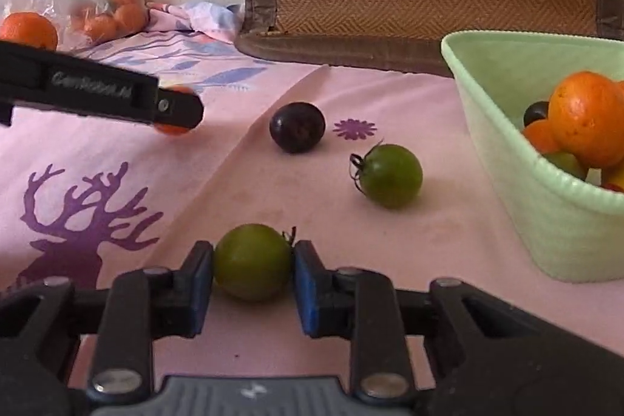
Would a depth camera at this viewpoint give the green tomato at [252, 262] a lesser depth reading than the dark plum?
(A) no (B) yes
B
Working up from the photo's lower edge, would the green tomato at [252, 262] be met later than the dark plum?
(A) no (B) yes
A
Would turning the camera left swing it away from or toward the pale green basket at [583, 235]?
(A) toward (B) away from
B
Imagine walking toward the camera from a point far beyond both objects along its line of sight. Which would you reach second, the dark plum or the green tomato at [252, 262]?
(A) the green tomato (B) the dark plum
A
